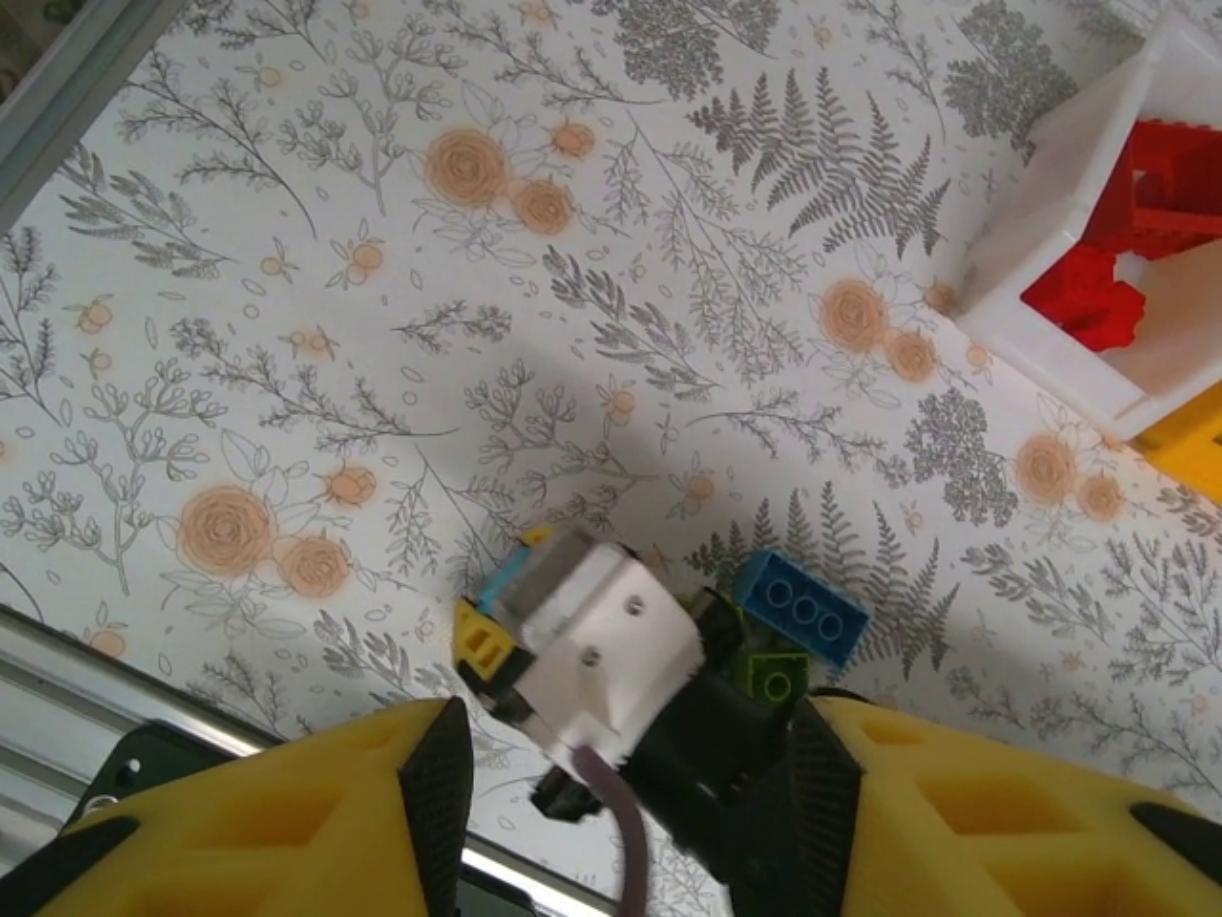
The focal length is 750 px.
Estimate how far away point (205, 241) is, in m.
0.333
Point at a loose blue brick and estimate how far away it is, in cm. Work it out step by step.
Position in the image: (804, 610)
Opposite edges: (741, 569), (855, 641)
Size in pixels = √((855 - 741)² + (641 - 569)²) = 135 px
Real size ≈ 6.9 cm
Distance = focal length × real size / size in pixels = 750 × 6.9 / 135 = 38.3 cm
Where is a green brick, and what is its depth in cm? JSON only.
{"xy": [772, 675], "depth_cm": 35.6}
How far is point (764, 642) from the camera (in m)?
0.373
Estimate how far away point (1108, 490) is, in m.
0.437
